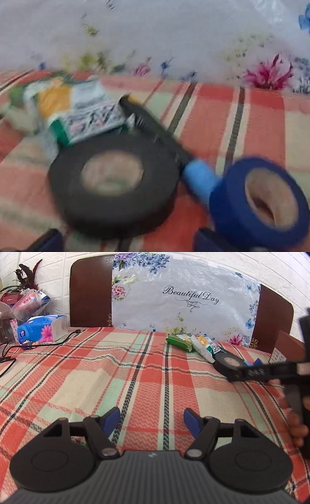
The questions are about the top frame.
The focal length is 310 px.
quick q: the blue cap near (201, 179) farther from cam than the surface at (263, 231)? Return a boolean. true
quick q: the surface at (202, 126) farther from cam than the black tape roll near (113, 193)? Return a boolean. true
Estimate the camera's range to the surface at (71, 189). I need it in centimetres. 15.9
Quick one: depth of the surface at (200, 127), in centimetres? 23.8
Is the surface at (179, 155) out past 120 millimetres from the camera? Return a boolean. true
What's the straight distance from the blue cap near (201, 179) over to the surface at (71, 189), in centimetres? 7.2
